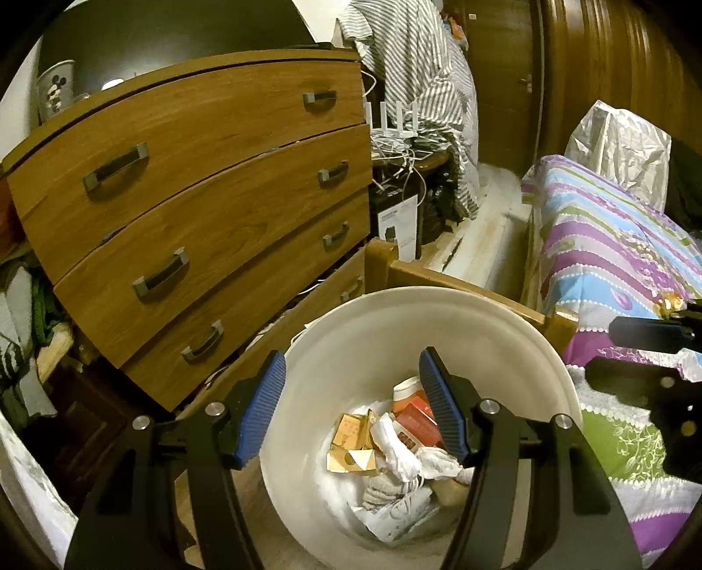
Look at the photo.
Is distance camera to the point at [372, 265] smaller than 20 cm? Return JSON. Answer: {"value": false}
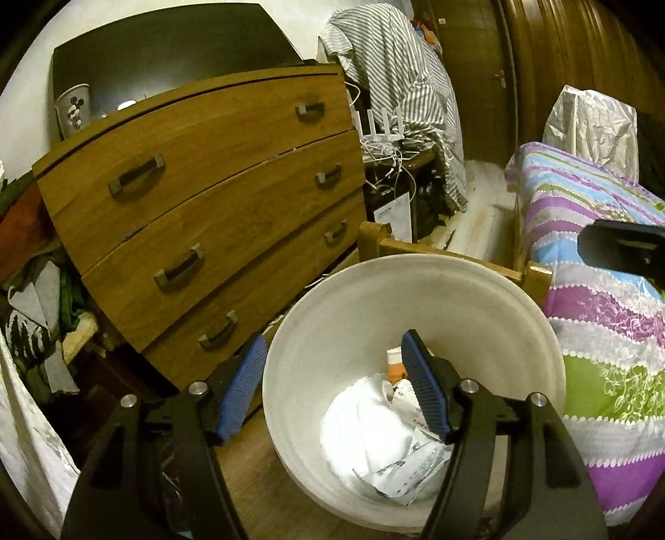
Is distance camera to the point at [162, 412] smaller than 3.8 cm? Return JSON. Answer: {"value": false}
